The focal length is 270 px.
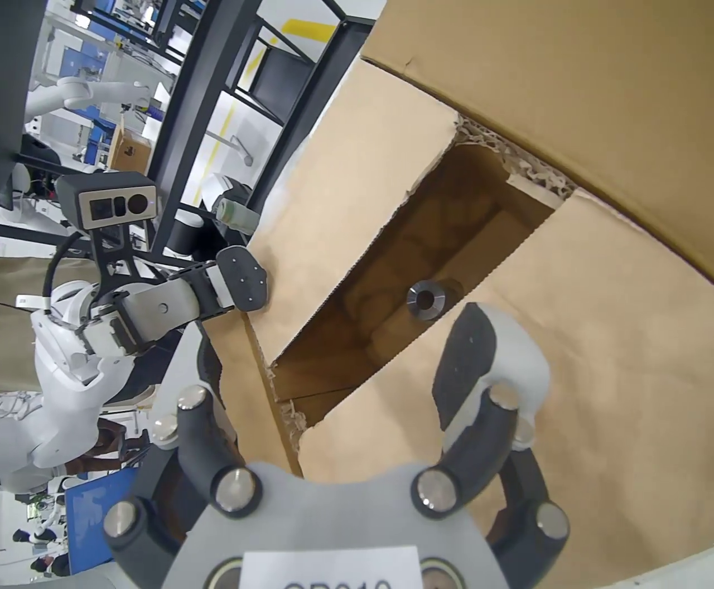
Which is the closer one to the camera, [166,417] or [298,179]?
[166,417]

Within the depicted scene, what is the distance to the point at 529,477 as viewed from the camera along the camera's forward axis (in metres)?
0.070

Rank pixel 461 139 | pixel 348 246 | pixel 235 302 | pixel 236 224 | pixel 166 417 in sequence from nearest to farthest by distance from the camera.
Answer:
pixel 166 417 < pixel 461 139 < pixel 348 246 < pixel 235 302 < pixel 236 224

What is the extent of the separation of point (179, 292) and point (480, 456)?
9.65 inches

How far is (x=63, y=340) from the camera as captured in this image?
246 mm

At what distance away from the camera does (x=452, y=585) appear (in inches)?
1.75

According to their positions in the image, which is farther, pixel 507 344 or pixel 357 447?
pixel 357 447

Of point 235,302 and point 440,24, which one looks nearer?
point 440,24

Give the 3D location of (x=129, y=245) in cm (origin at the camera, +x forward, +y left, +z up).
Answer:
(21.8, 18.8, 3.7)

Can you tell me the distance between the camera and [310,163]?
0.727 ft

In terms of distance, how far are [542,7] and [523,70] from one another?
30 mm

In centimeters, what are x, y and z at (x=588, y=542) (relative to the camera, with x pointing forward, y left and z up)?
(8.8, -8.5, -9.2)

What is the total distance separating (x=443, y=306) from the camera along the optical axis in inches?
9.96

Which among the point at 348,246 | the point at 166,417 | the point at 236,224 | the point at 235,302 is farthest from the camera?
the point at 236,224

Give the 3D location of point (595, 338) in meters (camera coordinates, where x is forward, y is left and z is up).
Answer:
(0.091, -0.085, -0.017)

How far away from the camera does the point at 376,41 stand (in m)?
0.178

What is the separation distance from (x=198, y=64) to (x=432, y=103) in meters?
0.713

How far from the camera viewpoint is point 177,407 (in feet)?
0.246

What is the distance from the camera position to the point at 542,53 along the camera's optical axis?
0.108m

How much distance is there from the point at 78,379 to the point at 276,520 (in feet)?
1.252

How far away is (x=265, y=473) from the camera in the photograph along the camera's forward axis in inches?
2.41

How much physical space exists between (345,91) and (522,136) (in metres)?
0.145

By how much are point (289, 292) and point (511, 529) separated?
0.649 ft
